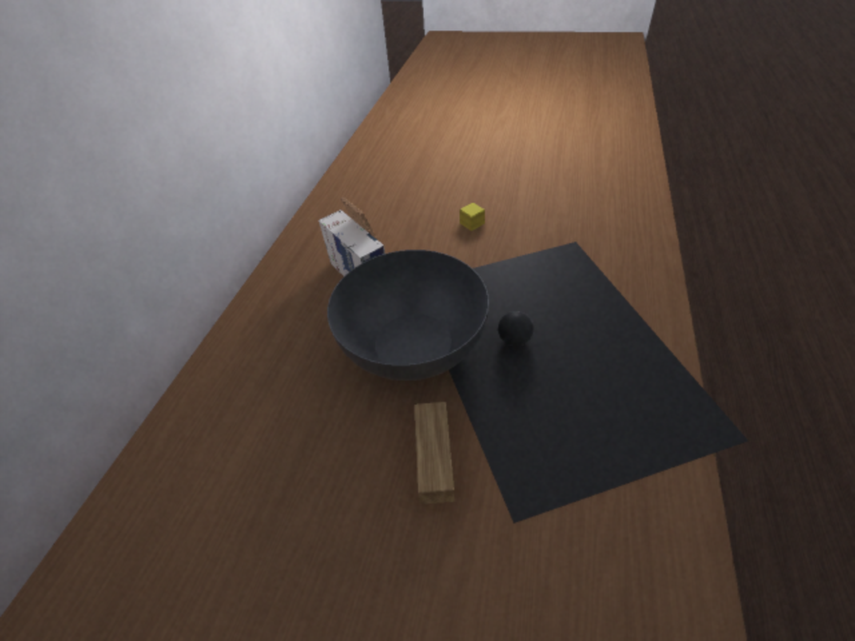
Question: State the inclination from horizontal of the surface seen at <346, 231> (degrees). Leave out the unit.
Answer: 0

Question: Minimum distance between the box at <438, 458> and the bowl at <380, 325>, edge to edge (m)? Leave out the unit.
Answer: 0.024

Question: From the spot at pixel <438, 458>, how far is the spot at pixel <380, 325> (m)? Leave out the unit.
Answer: 0.195

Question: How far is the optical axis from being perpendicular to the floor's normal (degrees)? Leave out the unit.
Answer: 47

